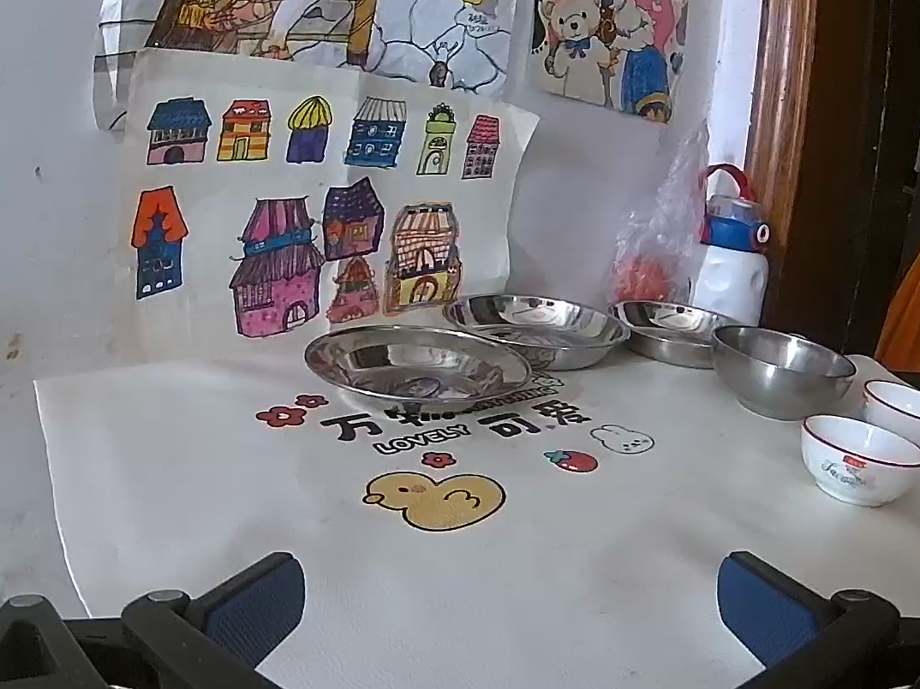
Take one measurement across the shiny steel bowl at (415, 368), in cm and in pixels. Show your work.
Actual size ≈ 15.7 cm
Opposite edges: (310, 369), (530, 369)
Apparent size = 530 - 310 = 220 px
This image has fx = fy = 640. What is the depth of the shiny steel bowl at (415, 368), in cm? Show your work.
Distance from the camera = focal length · actual size / apparent size = 640 · 15.7 / 220 = 45.7 cm
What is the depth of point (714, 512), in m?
0.343
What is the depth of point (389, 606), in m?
0.245
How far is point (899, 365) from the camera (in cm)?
102.6
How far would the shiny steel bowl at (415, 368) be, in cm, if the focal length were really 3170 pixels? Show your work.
Distance from the camera = focal length · actual size / apparent size = 3170 · 15.7 / 220 = 226.2 cm
